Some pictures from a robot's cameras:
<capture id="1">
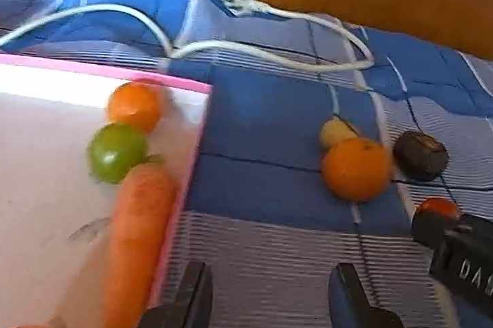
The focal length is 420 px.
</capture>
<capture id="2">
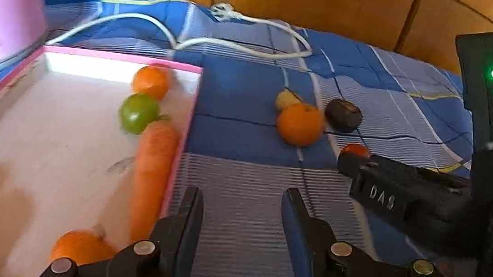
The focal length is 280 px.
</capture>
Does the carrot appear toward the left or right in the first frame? Left.
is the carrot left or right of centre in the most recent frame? Left.
